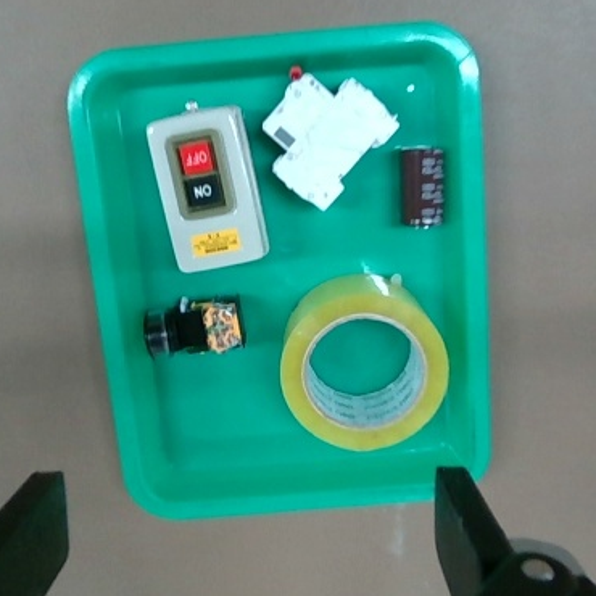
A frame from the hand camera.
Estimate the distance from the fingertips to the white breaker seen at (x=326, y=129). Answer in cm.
approx 26.7 centimetres

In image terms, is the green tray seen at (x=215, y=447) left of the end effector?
Yes

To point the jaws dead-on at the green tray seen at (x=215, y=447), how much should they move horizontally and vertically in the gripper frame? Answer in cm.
You'd move 5.0 centimetres left and 11.8 centimetres down.

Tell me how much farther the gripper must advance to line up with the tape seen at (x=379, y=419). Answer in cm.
Estimated 25.5 centimetres.

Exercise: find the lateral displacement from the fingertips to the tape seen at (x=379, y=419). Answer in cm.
It's 6.8 centimetres right.

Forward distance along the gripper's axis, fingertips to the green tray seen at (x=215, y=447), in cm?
I'd say 30.0 centimetres.

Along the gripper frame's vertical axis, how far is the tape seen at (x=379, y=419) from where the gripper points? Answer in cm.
It's 7.9 centimetres down in the gripper's frame.

